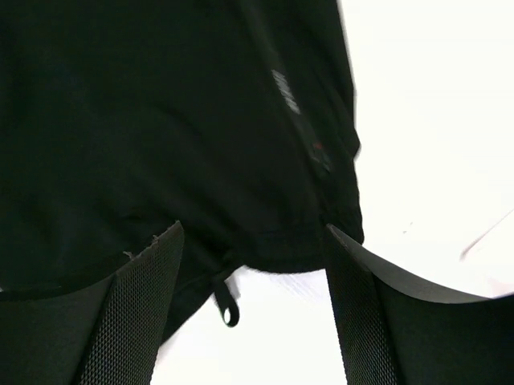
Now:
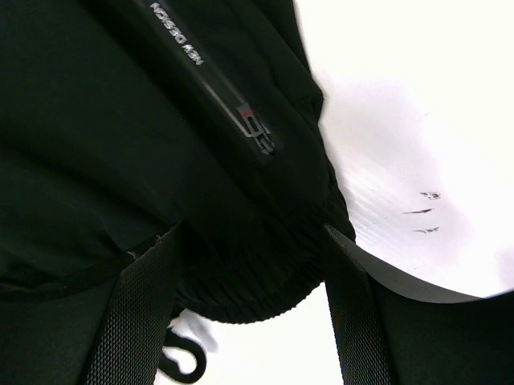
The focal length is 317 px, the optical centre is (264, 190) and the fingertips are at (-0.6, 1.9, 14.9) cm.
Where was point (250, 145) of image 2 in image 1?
[316, 166]
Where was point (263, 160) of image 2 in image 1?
[321, 175]
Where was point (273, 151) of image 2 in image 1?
[330, 172]
